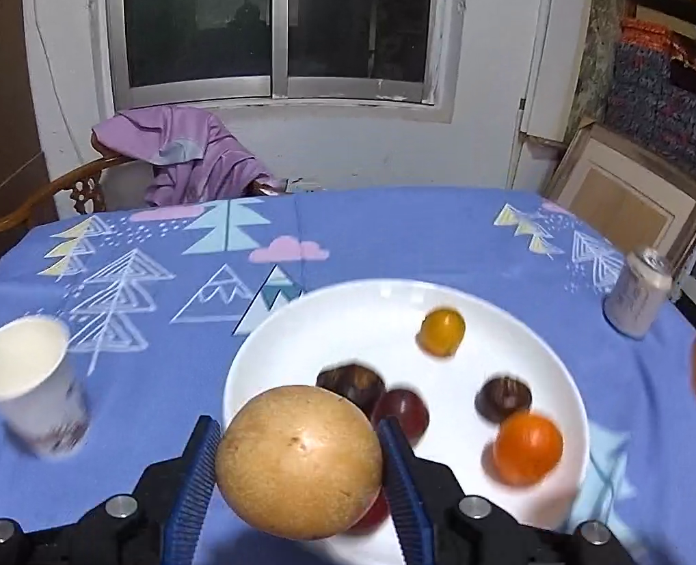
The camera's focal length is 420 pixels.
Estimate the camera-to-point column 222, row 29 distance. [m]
1.166 metres, roughly.
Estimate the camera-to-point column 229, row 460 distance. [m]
0.097 metres, roughly.
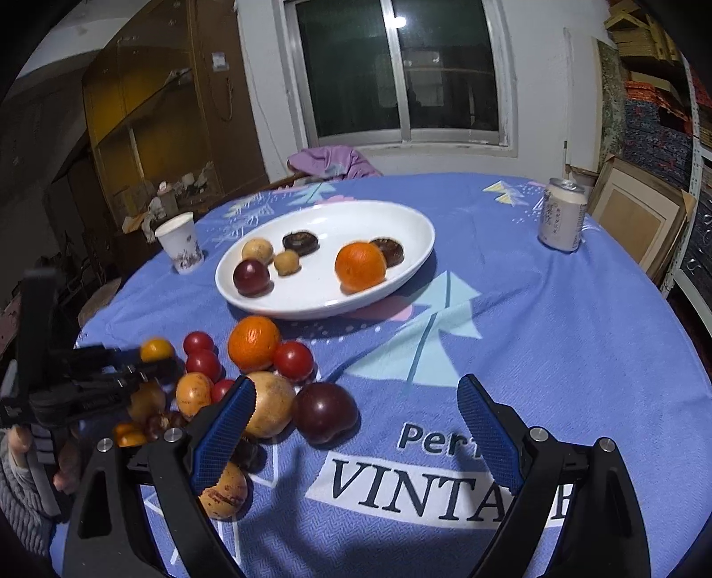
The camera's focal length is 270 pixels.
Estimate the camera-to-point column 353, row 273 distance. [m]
0.236 metres, roughly.
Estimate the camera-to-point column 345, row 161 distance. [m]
1.044 metres, roughly.
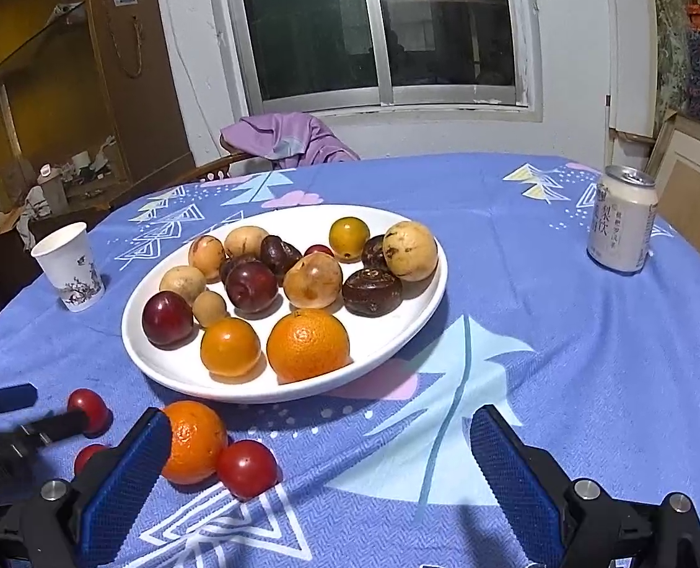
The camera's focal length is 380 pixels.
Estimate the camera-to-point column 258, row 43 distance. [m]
1.312 metres, roughly.
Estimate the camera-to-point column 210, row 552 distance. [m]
0.140 metres, roughly.
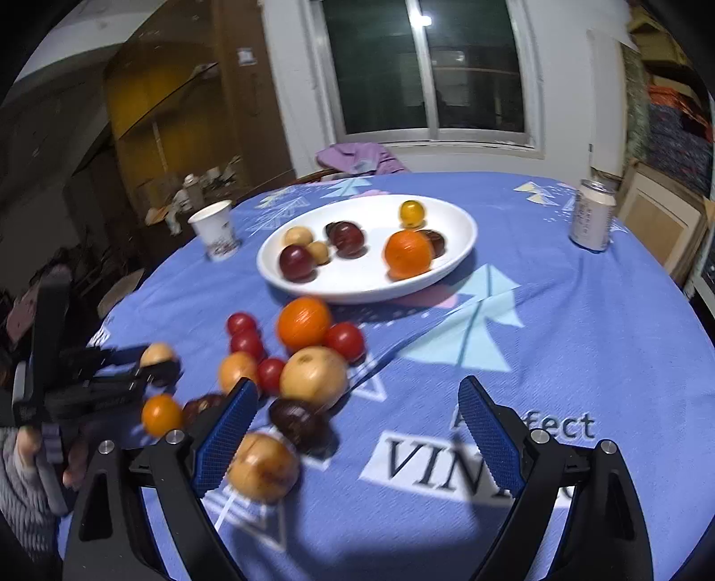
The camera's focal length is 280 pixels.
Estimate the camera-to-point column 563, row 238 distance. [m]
0.306 metres, roughly.
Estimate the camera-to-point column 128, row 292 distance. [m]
1.237 metres, roughly.
